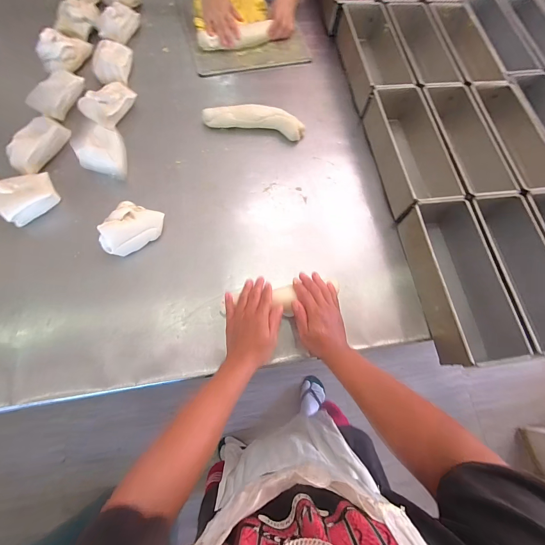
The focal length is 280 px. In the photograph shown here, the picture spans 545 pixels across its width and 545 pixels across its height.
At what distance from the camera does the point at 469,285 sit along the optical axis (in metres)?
0.588

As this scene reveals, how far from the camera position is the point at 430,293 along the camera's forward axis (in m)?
0.550

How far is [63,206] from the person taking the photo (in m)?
0.602

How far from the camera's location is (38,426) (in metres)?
1.205

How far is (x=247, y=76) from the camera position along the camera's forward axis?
80.4 centimetres

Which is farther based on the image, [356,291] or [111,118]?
[111,118]

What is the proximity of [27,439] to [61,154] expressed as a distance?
1.273 metres

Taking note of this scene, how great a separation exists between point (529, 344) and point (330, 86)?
79.6 centimetres

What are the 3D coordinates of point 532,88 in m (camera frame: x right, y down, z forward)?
(0.729, -0.516, 0.783)

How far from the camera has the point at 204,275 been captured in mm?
575

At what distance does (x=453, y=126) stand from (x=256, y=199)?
1.879 feet

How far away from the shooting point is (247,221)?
2.059 ft

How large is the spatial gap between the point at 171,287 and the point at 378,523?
480 mm

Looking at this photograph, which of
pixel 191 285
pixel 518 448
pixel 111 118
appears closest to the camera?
pixel 191 285

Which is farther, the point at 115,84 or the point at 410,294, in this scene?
the point at 115,84

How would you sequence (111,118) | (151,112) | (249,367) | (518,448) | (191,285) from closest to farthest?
1. (249,367)
2. (191,285)
3. (111,118)
4. (151,112)
5. (518,448)

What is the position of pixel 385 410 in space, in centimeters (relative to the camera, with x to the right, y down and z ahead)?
(15.6, 19.0, 38.6)

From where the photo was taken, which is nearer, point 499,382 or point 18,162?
point 18,162

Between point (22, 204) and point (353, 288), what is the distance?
2.255 feet

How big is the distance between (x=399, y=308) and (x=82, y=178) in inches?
29.87

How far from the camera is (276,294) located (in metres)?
0.512

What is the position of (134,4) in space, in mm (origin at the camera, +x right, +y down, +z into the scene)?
(-424, -825, 859)

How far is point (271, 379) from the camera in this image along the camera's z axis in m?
1.647
